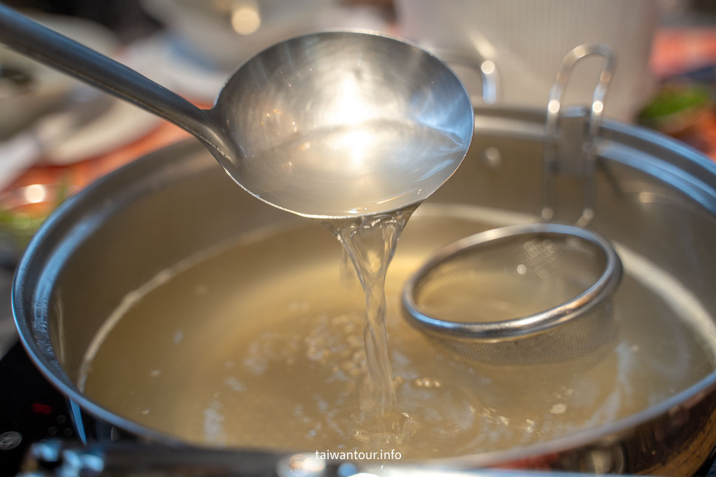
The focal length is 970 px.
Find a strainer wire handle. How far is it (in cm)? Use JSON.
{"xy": [590, 131], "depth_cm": 35.0}
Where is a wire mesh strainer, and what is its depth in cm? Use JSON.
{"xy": [525, 273], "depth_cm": 37.8}
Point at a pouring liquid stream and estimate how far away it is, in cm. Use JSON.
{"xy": [371, 277], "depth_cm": 32.1}
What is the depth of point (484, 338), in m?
0.324
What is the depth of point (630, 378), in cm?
32.5
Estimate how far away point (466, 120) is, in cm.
31.0
